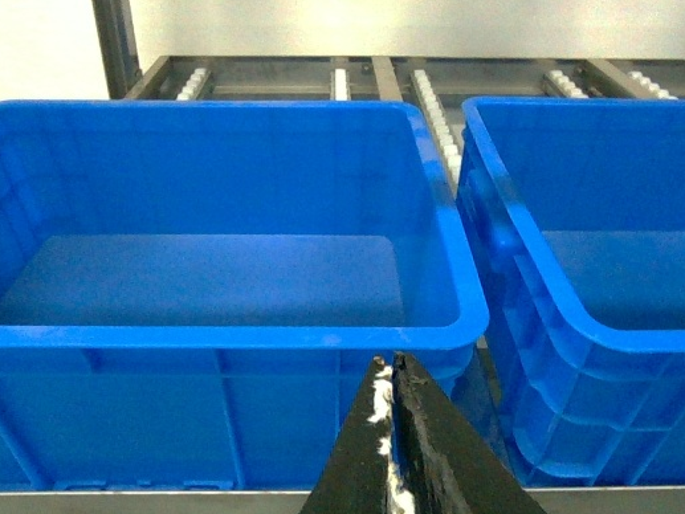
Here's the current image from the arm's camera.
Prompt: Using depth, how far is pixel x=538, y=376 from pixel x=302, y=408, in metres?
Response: 0.150 m

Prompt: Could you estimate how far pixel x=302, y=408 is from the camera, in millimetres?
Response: 304 mm

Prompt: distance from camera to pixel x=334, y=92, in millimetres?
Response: 1011 mm

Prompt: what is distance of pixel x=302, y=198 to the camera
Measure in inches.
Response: 22.6 in

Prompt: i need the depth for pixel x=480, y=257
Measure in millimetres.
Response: 420 mm

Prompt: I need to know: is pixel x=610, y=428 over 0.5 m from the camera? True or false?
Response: false

